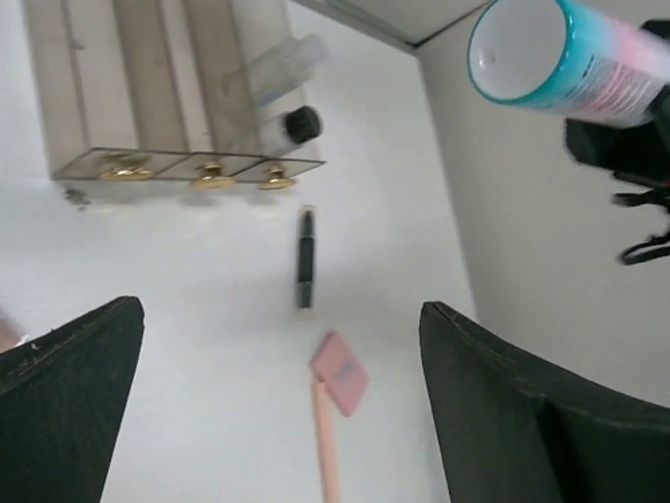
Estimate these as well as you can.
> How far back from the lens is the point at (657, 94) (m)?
approximately 0.245 meters
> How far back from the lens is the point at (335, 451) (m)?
approximately 0.525 meters
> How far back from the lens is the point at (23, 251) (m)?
approximately 0.333 meters
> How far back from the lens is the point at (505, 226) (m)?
approximately 0.873 meters
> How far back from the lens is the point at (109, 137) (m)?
approximately 0.401 meters
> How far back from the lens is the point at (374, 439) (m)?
approximately 0.577 meters
